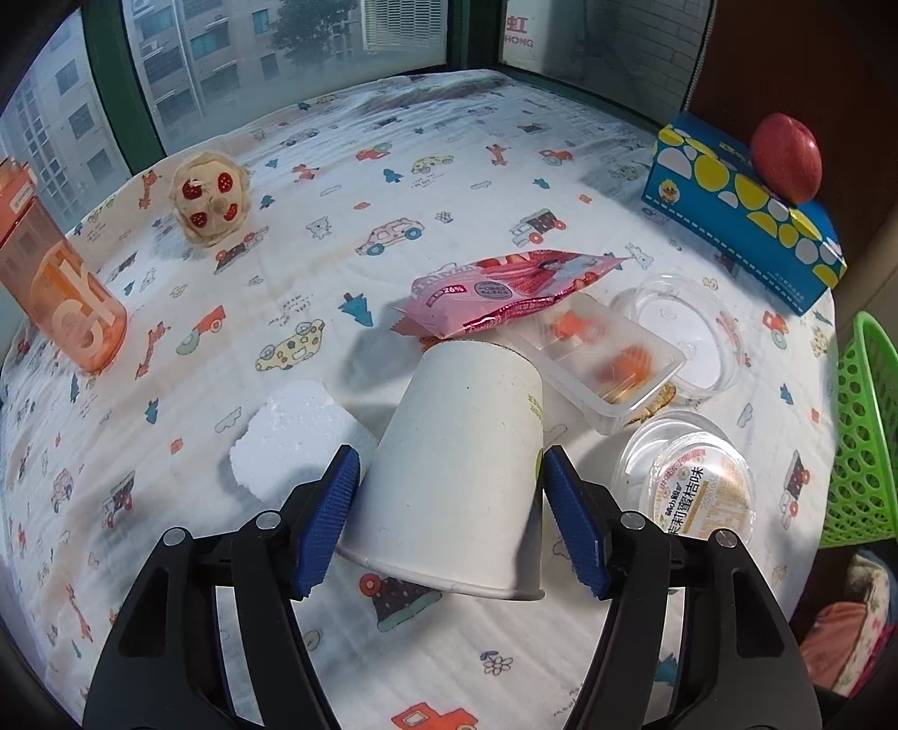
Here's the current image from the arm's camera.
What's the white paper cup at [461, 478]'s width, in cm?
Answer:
5.5cm.
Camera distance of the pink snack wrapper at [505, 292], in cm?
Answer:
17.5cm.
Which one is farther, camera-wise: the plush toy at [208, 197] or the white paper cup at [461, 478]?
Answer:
The plush toy.
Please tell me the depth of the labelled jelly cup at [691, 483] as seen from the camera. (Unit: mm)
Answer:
114mm.
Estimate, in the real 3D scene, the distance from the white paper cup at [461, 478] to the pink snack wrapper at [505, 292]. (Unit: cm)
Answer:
10.9cm.
